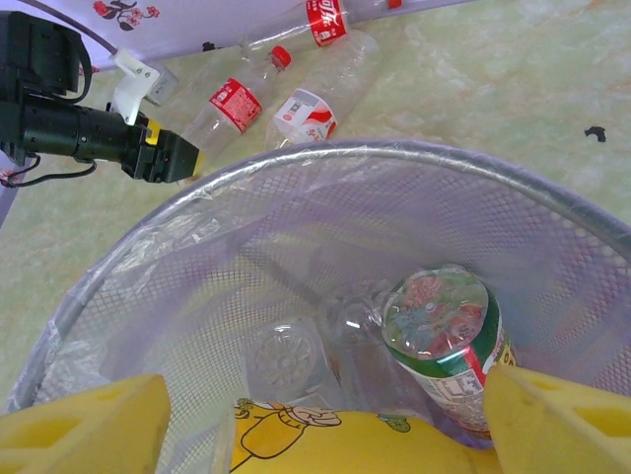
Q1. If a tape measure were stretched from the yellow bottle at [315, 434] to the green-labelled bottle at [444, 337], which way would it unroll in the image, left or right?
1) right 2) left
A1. 1)

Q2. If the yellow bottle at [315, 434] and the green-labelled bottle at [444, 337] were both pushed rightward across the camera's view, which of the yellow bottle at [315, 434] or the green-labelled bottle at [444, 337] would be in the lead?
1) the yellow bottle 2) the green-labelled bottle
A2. 2)

